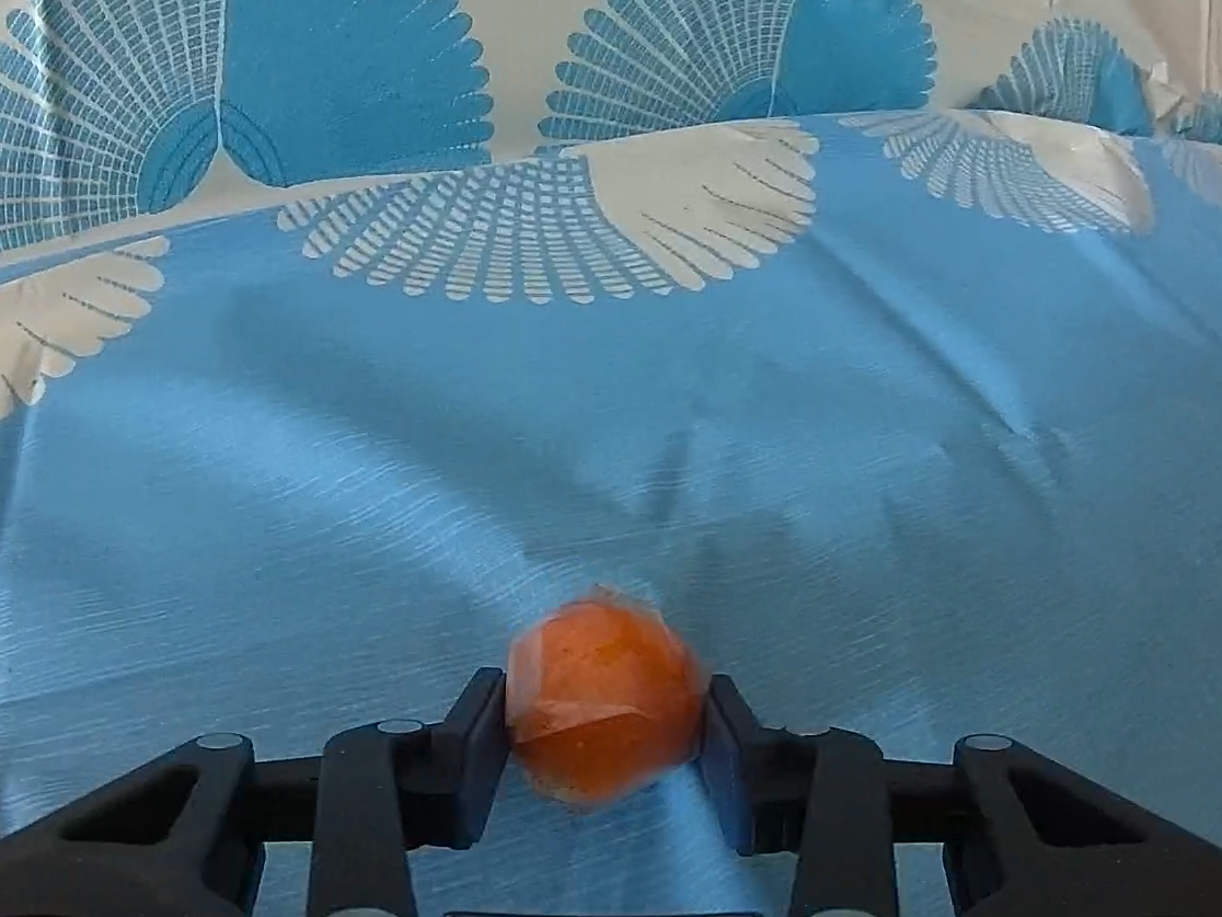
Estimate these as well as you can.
Tell me the width of the plastic-wrapped orange in the real world.

roughly 1.3 inches

